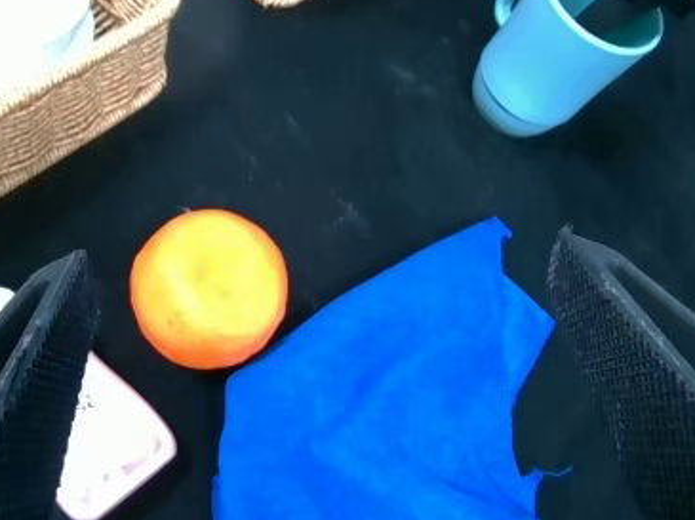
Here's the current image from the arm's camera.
The orange fruit @ (x=210, y=273): how wide?
1. 128 millimetres
2. 71 millimetres
3. 39 millimetres

2. 71 millimetres

So how far away from us is the orange fruit @ (x=210, y=273) in this picture?
1. 516 millimetres
2. 272 millimetres

2. 272 millimetres

